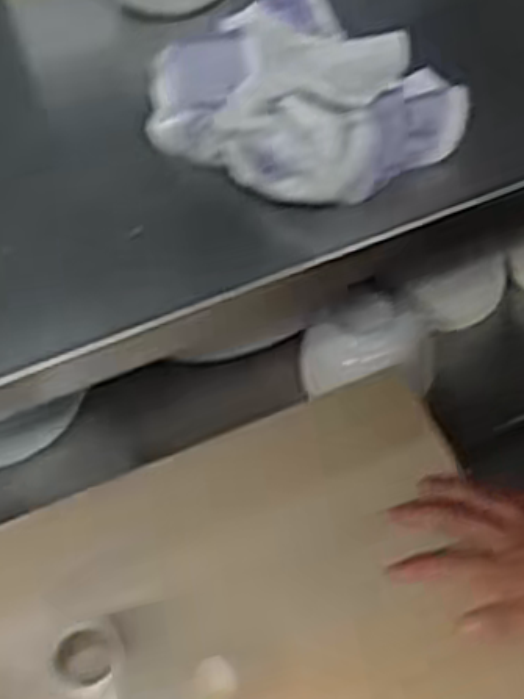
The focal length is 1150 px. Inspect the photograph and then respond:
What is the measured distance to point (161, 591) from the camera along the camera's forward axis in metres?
0.718

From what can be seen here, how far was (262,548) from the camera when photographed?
0.730m

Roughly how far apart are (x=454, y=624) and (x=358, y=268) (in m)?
0.217

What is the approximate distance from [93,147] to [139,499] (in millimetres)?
235

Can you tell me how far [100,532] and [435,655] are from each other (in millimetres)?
223

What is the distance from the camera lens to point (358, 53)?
71.5cm

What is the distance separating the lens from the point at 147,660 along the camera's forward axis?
2.256 feet

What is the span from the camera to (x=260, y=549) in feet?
2.392

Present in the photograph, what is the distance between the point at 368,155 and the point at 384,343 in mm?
353

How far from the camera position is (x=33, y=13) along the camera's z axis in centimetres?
79.0

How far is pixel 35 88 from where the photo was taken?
78.2 cm

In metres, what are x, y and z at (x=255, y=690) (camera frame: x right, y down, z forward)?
(-0.003, 0.198, 0.679)

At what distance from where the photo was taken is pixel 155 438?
98.0 cm

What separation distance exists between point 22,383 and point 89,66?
0.846ft

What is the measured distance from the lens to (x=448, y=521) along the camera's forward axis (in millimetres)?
715

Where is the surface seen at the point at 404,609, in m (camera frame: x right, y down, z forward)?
(0.086, 0.155, 0.693)

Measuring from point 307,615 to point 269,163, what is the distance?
0.272 meters

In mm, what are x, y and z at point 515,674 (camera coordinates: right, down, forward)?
(144, 185, 658)
